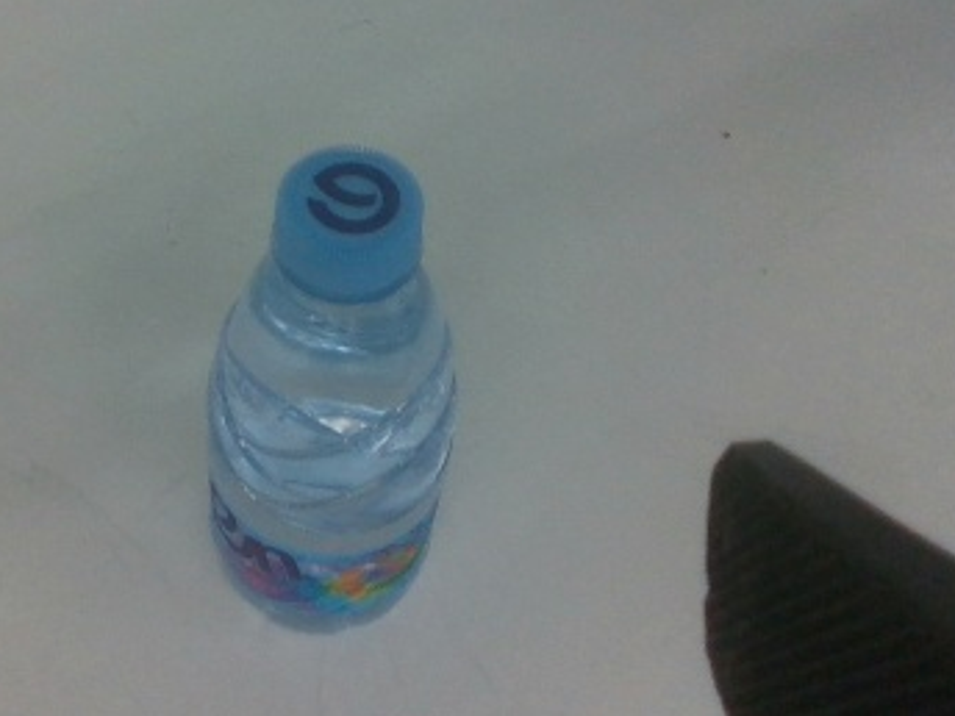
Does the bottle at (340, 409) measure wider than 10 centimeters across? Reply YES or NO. NO.
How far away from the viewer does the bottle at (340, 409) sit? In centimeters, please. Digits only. 29.8
